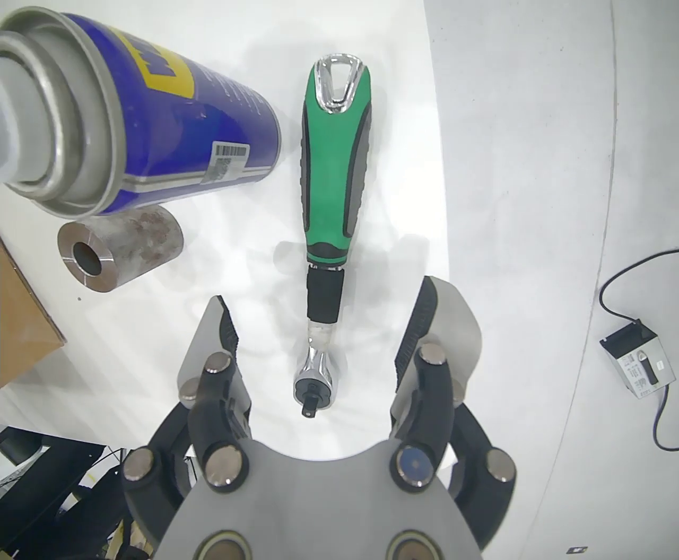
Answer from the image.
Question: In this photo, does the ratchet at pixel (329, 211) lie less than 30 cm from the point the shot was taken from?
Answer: Yep

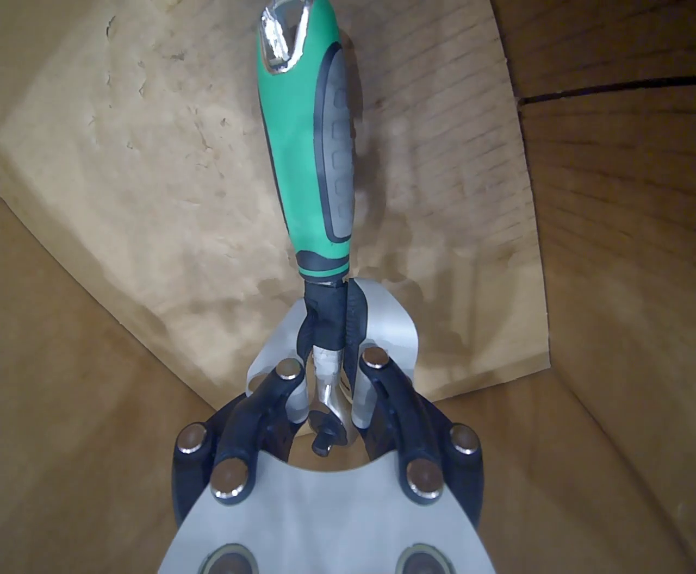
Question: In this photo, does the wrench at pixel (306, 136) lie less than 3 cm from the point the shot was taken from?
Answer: Nope

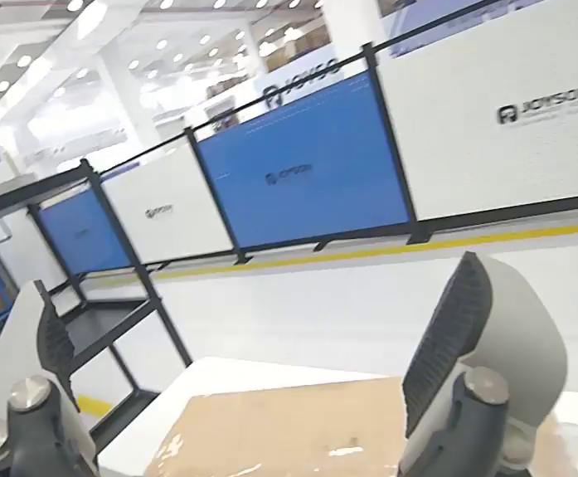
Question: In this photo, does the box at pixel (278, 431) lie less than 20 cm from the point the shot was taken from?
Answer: Nope

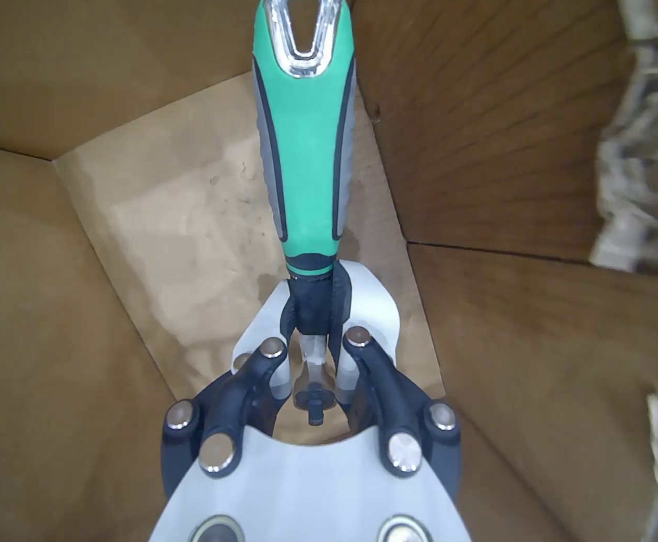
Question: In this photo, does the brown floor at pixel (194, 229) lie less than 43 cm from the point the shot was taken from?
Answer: Yep

